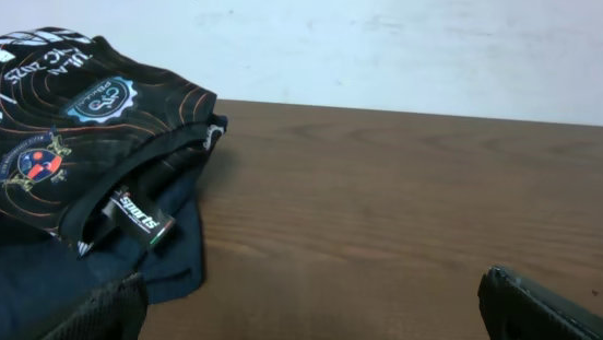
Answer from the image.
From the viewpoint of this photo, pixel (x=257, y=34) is 562 millimeters away.
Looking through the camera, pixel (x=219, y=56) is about 590 millimeters away.
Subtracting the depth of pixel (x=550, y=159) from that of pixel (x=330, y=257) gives -163 millimeters.
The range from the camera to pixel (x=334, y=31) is 539 millimeters.
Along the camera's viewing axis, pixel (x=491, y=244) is 345 millimeters out.
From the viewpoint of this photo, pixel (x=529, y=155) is 495 millimeters away.
